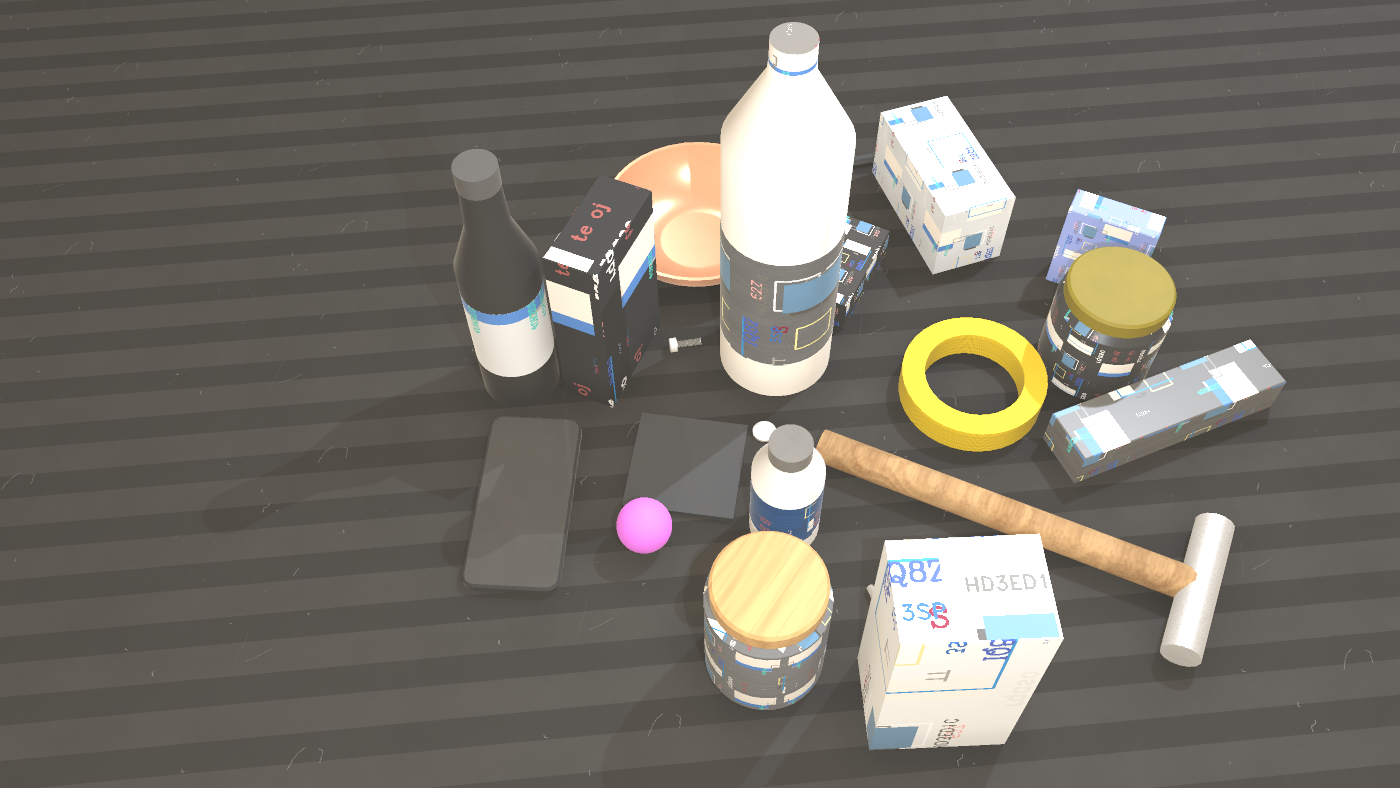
camera to the bottle located at <787, 484> distance pls
(in centimeters) -> about 81.8 cm
Tell me the distance from the camera to the surface at <1243, 369>. (in centimeters) -> about 93.1 cm
What's the distance to the box located at <604, 289> from the camera position in centimeters? -> about 85.3 cm
Work out how far the surface at <554, 519> is from the tile located at <687, 465>. (in centimeters) -> about 10.7 cm
Please compare the tile located at <687, 465> and the surface at <640, 141> and say which is nearer to the camera. -> the tile located at <687, 465>
distance from camera to the surface at <554, 519> in centimeters? -> about 89.4 cm
quick q: the surface at <223, 642> farther from cam than the surface at <1059, 220>? -> no
how far the bottle located at <787, 484> from the box located at <604, 289>
(in centimeters) -> about 18.5 cm
